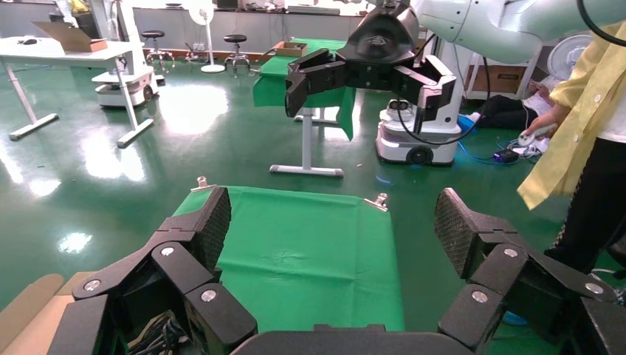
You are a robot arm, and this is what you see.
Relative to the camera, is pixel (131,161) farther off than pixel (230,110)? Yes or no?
No.

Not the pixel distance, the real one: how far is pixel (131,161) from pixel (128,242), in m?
I'd say 0.94m.

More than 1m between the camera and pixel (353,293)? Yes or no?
No.

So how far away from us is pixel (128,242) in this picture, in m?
I'd estimate 1.78m.

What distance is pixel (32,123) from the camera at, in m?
2.96m, roughly.

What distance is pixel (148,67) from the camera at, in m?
It's about 3.55m away.

